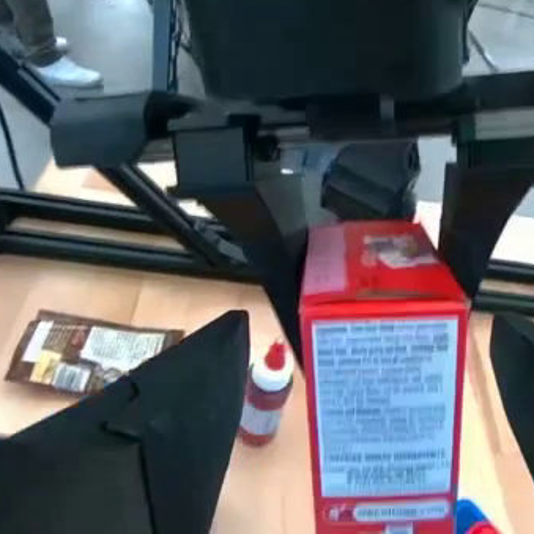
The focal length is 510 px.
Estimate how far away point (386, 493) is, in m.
0.149
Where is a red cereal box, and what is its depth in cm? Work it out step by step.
Pixel: (385, 300)
Edges: (307, 377), (462, 377)
Size in pixels = 462 - 307 = 155 px
Physical size ≈ 4.1 cm
Depth = focal length · physical size / size in pixels = 510 · 4.1 / 155 = 13.5 cm
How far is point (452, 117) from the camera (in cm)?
14.9
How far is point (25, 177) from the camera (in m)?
0.586
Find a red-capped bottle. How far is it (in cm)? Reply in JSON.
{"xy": [270, 385], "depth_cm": 35.6}
